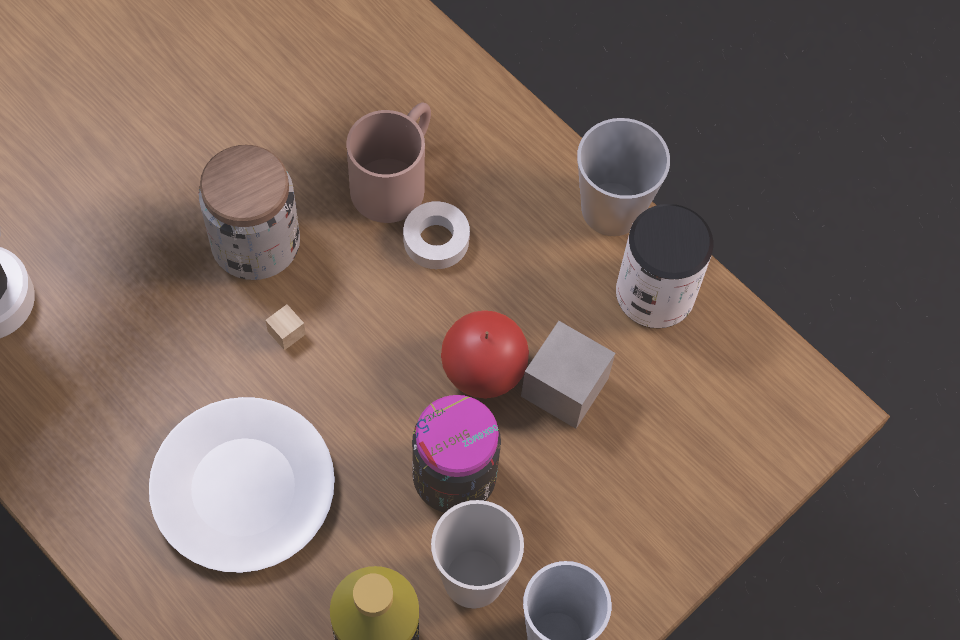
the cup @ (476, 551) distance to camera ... 1.40m.
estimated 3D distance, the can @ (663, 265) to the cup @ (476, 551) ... 0.29m.
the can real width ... 0.07m.
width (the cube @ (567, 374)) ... 0.06m.
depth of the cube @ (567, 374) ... 1.41m.
